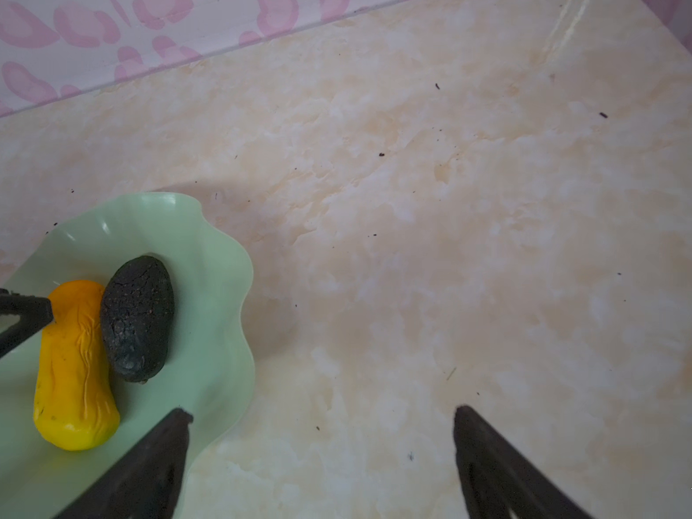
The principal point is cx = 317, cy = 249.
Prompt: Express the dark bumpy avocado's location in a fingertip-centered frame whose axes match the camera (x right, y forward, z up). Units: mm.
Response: (-135, 129, 16)

